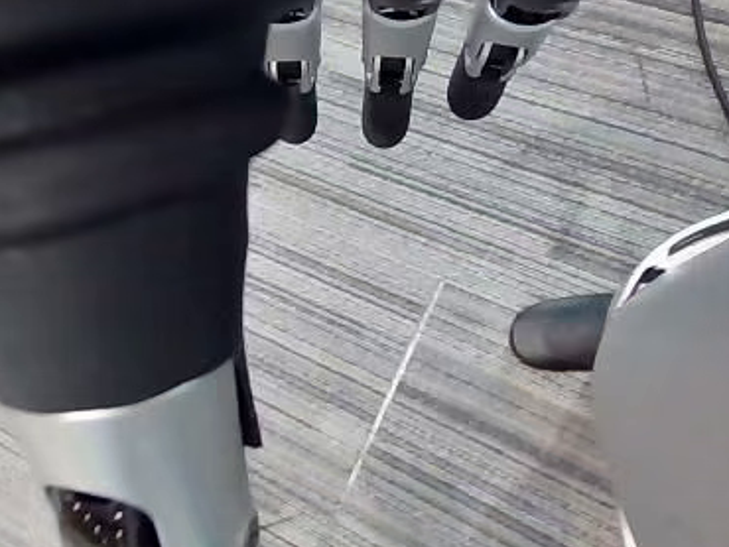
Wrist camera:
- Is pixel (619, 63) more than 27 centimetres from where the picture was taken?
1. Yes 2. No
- 1. Yes
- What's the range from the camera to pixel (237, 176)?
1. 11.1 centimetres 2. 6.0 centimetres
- 2. 6.0 centimetres
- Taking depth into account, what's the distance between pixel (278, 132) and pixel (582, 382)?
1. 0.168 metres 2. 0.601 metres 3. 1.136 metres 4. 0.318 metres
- 2. 0.601 metres
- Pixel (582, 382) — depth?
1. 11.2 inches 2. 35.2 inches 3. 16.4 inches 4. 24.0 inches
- 4. 24.0 inches
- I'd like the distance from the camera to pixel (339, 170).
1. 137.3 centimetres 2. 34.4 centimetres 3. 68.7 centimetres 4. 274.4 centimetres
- 3. 68.7 centimetres
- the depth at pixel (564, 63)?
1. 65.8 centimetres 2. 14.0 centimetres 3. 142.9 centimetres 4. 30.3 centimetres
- 1. 65.8 centimetres
